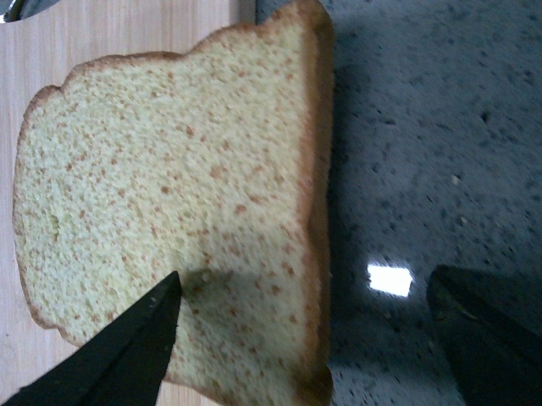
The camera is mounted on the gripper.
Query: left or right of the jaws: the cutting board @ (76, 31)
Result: The lateral correction needed for the cutting board @ (76, 31) is to the left.
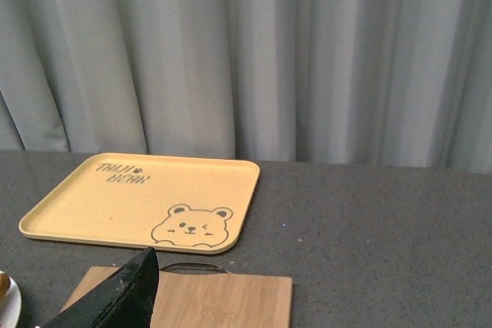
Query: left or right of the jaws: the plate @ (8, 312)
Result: The lateral correction needed for the plate @ (8, 312) is to the left.
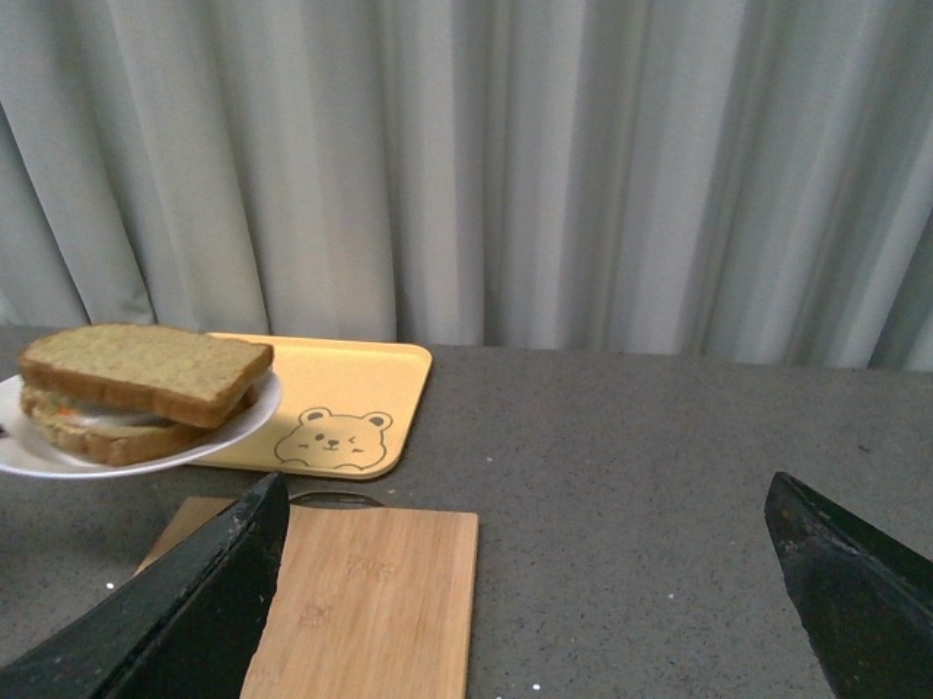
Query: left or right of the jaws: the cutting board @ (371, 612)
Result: The lateral correction needed for the cutting board @ (371, 612) is to the left.
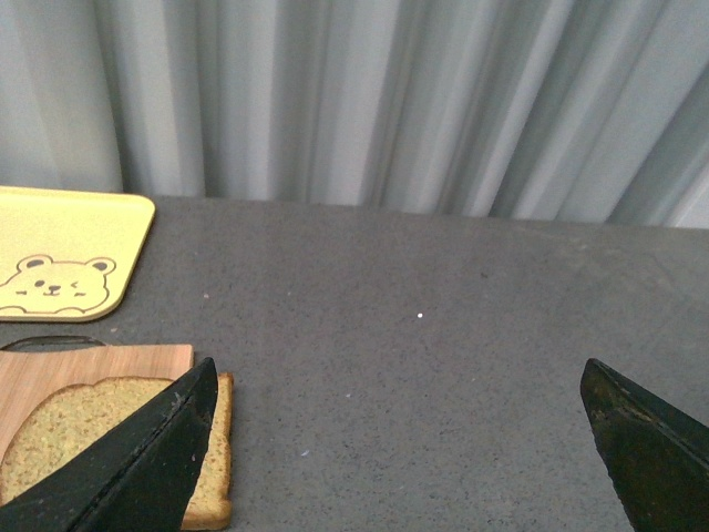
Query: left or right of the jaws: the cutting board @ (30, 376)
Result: The lateral correction needed for the cutting board @ (30, 376) is to the left.
